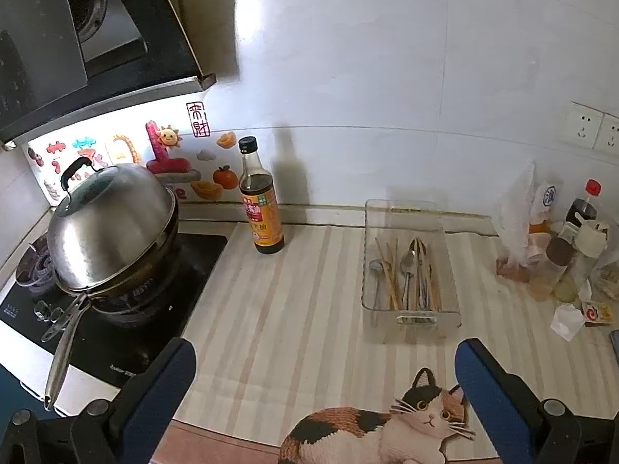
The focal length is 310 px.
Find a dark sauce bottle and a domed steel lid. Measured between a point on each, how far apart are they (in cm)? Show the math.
Dark sauce bottle: at (261, 207), depth: about 57.4 cm
Domed steel lid: at (109, 222), depth: about 43.5 cm
Gap across the image: about 24.7 cm
Depth gap = 57.4 - 43.5 = 13.9 cm
Straight-line distance = sqrt(gap across the image^2 + depth gap^2) = sqrt(24.7^2 + 13.9^2) = 28.3 cm
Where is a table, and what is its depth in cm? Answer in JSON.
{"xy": [269, 310], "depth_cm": 55.3}
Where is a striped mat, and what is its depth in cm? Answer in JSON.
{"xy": [300, 336], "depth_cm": 51.2}
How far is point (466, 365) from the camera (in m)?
0.104
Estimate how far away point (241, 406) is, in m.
0.418
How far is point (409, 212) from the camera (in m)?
0.657
